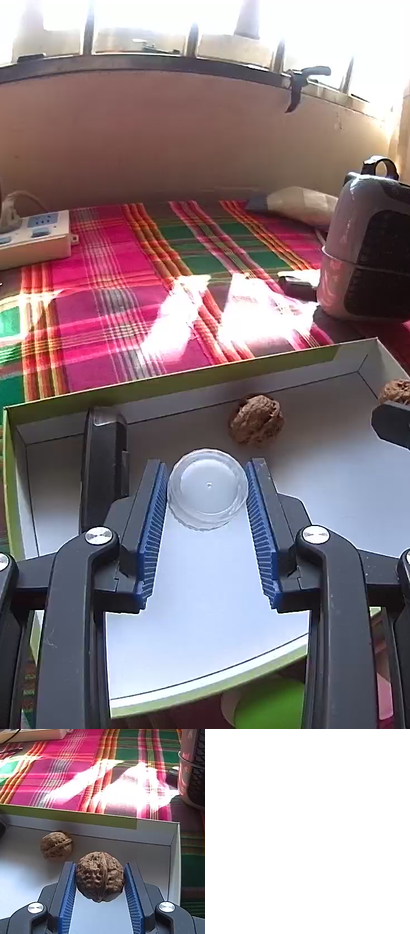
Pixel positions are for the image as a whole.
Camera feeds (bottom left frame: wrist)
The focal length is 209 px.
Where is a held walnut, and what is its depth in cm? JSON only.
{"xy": [99, 875], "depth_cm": 10.6}
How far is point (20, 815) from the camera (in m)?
0.213
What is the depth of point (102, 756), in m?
0.314
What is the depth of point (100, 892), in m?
0.106
